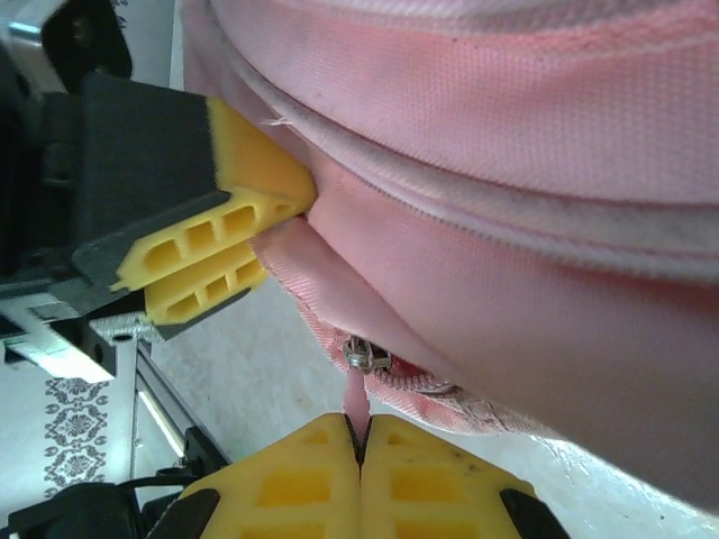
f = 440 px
Depth to the surface at (540, 451), please. Use m.
0.171 metres
Tell me how far into the scene the surface at (305, 349) sits, measured from the camera. Use m.
0.294 metres
What's the distance between the surface at (540, 451) and the surface at (305, 349) in m?
0.164 metres
What depth would a depth sensor at the camera report for the surface at (506, 491) in m?
0.062 metres
